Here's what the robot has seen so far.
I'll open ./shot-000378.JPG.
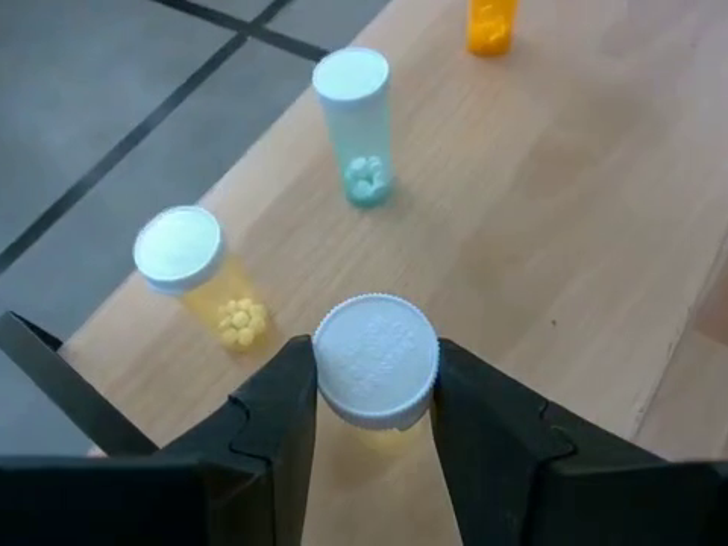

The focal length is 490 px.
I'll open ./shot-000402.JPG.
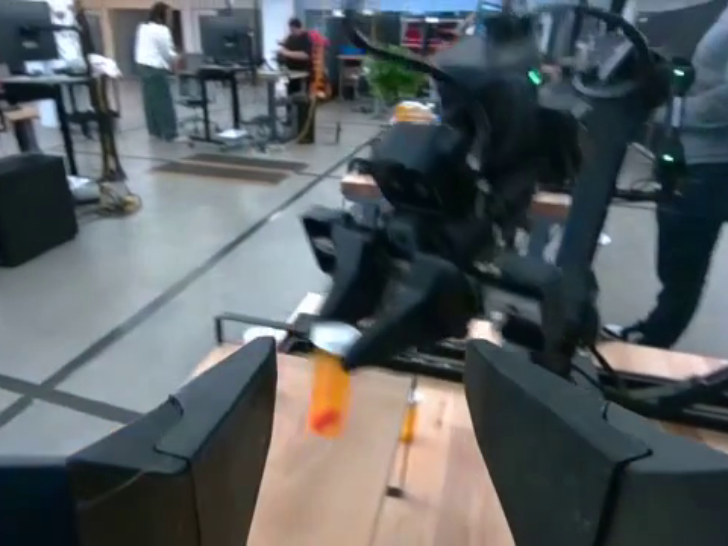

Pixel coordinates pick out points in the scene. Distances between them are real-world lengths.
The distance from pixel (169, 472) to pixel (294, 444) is 14 in.
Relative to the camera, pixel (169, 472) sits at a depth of 2 in.
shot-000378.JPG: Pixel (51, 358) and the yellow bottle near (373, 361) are 5 in apart.
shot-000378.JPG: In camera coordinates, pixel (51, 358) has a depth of 6 in.
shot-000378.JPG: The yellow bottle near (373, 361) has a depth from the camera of 4 in.
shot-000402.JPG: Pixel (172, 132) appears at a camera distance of 209 in.
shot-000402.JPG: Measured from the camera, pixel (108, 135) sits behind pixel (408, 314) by 144 in.
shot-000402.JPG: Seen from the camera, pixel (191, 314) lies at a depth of 95 in.
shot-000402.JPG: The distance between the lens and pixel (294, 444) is 15 in.
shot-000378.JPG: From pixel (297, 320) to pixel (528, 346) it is 3 in.
